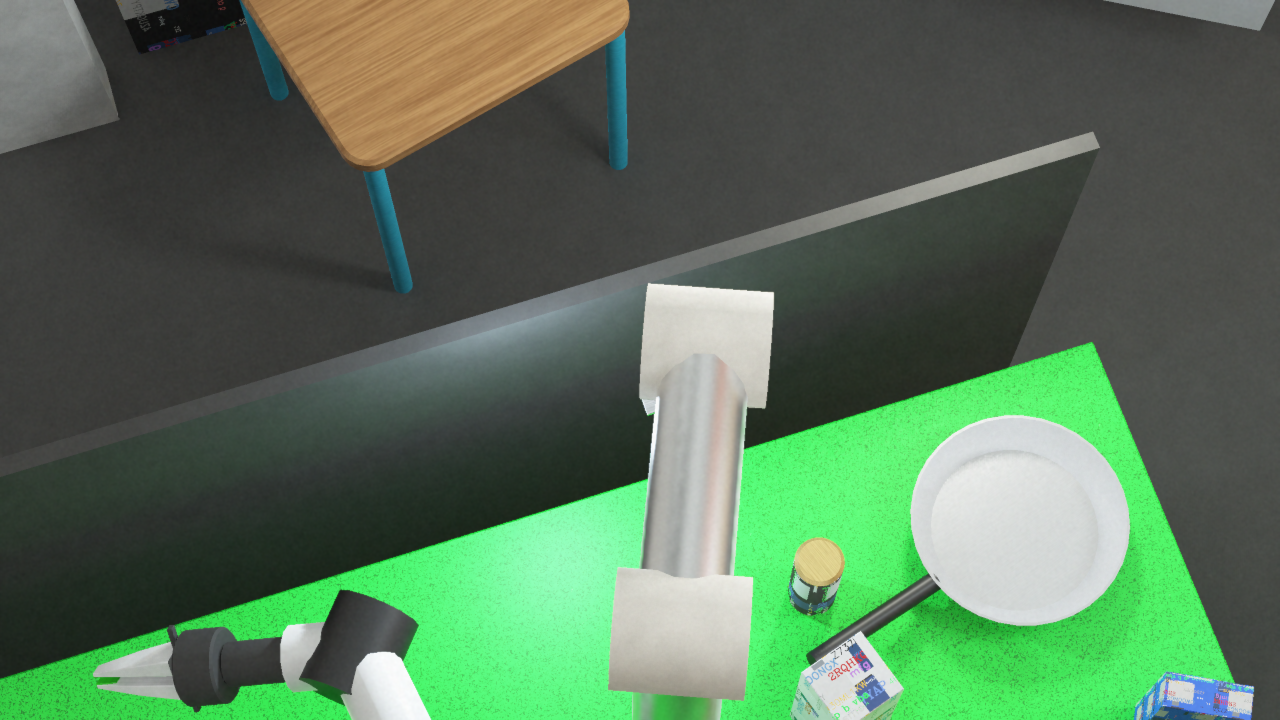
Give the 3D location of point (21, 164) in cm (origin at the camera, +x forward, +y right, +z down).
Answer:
(359.8, -94.5, -29.9)

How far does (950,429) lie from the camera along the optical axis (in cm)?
266.5

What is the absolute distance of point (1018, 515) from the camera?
2.625 meters

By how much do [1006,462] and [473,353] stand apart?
24.50 inches

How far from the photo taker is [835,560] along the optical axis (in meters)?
2.474

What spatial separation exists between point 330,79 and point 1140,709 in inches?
53.28

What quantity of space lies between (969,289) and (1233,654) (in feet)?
2.800

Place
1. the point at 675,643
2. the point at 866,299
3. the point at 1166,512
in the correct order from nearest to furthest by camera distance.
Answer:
1. the point at 675,643
2. the point at 866,299
3. the point at 1166,512

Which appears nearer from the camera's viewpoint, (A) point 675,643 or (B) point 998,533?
(A) point 675,643

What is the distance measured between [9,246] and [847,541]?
5.083 ft

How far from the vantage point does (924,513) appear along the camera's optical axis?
8.561ft

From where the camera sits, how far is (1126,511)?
2.584 meters

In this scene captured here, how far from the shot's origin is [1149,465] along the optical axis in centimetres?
342.3

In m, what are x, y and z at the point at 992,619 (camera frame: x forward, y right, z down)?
(2.542, 0.380, 0.280)

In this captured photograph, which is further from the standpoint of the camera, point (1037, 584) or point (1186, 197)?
point (1186, 197)

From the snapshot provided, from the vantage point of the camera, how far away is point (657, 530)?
1979mm

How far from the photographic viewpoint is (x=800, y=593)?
2.521 metres
